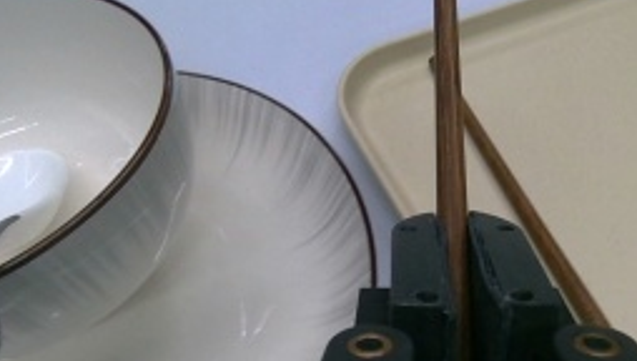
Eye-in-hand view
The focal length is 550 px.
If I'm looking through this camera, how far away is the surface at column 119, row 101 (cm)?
19.1 cm
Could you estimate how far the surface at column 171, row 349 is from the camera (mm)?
174 mm
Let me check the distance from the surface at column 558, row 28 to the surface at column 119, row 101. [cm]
19.6 cm
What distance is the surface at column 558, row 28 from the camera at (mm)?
255 mm
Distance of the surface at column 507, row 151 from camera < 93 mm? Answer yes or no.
no
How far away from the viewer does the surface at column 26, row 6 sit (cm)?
18.7 cm
